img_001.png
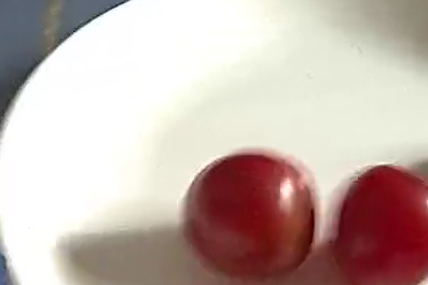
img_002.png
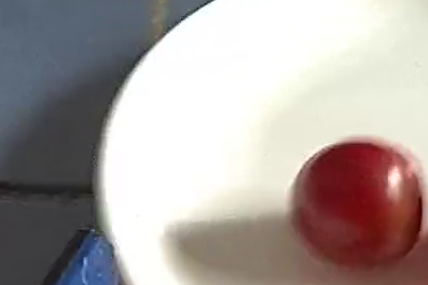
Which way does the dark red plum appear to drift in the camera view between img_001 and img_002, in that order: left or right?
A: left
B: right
B
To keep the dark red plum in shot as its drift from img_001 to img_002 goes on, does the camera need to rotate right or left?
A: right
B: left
A
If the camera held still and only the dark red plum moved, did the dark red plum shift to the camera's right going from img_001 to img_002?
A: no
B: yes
B
